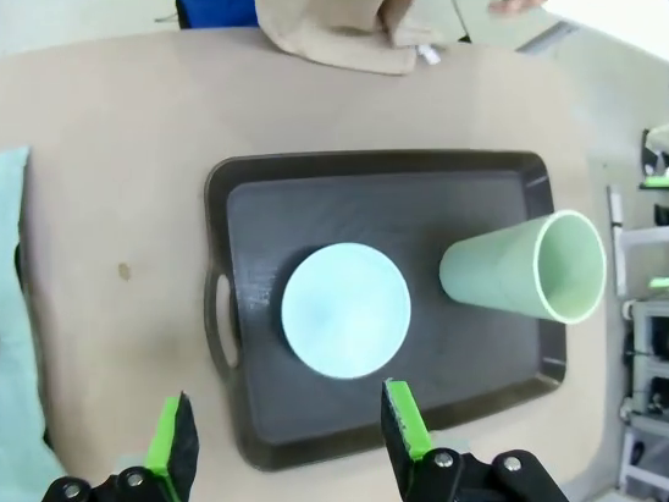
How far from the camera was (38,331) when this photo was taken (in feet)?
1.124

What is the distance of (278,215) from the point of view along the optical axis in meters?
0.415

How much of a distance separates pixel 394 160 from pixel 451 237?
104mm

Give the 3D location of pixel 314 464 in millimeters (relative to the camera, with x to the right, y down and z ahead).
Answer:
(-18, 199, 380)

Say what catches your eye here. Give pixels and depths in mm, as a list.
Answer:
- light blue round bowl [346,309]: 373 mm
- dark brown plastic tray [260,211]: 410 mm

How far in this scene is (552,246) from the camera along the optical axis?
0.368 metres

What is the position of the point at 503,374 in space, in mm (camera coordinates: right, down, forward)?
(198, 142, 477)

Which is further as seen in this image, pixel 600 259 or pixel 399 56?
pixel 399 56

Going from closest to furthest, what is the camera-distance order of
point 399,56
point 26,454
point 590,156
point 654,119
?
point 26,454, point 399,56, point 590,156, point 654,119

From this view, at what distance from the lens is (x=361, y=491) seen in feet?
1.388

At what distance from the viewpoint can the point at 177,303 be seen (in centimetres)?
38.5

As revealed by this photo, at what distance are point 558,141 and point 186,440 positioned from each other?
0.578 m

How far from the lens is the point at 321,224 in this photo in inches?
16.76

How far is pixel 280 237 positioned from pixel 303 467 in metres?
0.230

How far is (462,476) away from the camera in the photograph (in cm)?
9.4

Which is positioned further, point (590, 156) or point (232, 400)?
point (590, 156)

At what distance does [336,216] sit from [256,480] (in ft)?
0.897

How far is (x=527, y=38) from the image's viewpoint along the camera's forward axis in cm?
165.6
